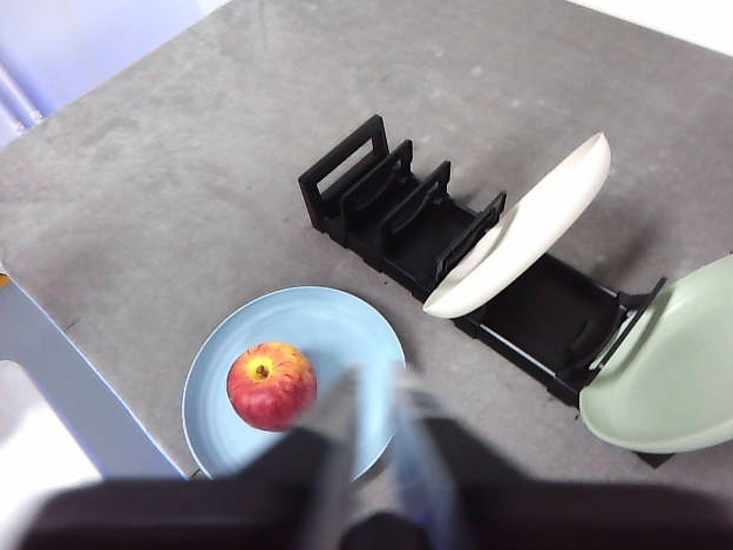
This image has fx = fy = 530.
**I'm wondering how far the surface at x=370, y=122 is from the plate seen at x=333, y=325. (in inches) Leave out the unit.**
9

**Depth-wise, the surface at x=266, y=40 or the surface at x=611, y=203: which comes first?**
surface at x=611, y=203

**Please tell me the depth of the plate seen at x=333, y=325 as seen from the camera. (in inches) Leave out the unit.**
20

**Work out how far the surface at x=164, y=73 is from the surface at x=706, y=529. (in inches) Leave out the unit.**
34

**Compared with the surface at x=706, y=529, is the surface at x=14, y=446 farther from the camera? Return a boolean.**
true

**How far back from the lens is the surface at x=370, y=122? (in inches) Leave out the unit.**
22

